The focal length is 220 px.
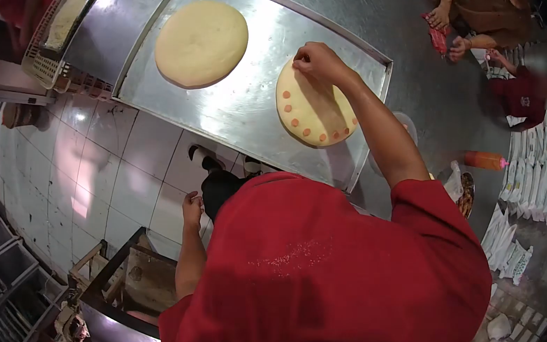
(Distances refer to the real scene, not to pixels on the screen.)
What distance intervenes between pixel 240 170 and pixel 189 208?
74.7 cm

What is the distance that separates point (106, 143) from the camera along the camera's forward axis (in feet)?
3.960

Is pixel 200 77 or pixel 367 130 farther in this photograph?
pixel 200 77

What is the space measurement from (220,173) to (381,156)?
686 mm

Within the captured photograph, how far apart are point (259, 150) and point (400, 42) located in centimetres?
62.4

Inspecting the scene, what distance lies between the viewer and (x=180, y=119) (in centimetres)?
48.4

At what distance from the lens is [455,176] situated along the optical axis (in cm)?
53.9

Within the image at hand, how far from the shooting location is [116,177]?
4.191ft

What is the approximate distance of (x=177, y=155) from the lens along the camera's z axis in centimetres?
129.5

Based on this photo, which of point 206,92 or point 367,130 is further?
point 206,92

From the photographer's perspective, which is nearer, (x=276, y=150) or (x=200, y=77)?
(x=200, y=77)

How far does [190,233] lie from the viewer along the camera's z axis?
540 mm

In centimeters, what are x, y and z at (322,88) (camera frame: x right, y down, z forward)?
(12.0, -20.2, 49.4)

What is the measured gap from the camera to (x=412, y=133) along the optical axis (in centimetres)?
54.9

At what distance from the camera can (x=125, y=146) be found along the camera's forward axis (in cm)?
123.6

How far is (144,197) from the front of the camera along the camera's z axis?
1.331m

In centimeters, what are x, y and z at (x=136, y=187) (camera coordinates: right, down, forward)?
(-97.8, 12.2, 130.6)

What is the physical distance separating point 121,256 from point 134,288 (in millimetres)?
324

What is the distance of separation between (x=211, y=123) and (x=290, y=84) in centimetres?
21.5

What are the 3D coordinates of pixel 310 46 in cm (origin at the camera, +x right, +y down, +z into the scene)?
(8.1, -27.1, 40.8)

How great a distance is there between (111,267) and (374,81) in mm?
1503
